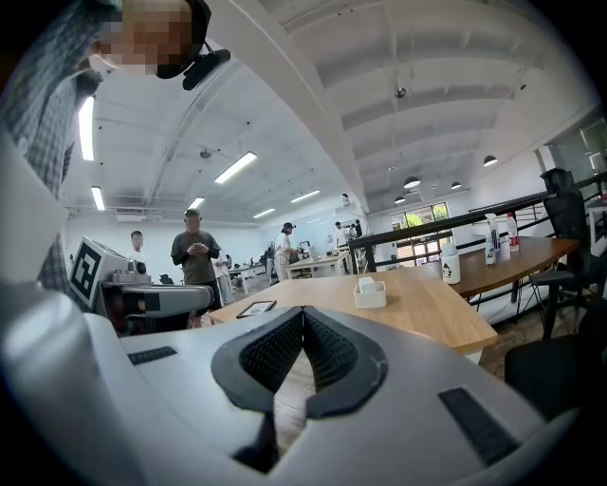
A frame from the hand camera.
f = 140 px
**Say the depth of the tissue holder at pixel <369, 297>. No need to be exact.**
Maybe 51 centimetres.

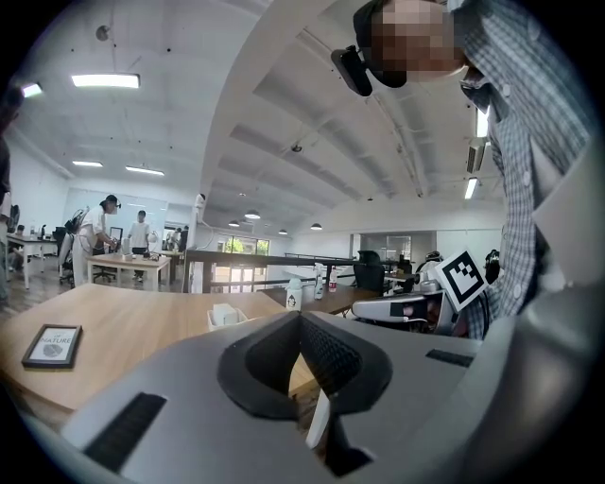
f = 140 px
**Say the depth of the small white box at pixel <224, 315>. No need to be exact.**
Maybe 39 centimetres.

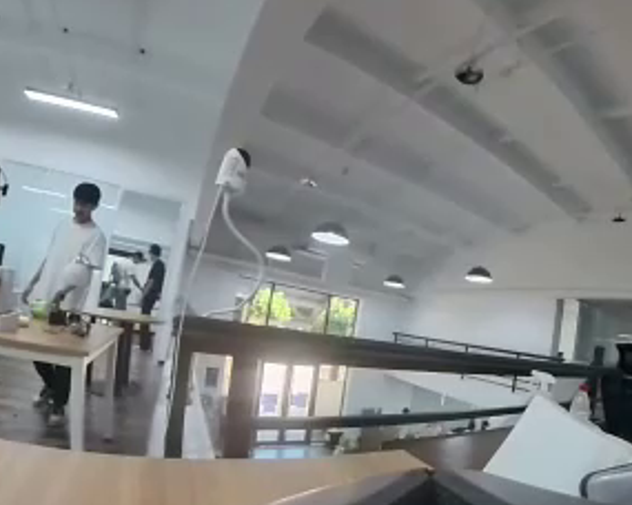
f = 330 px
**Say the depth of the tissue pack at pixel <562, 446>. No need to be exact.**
Maybe 14 centimetres.

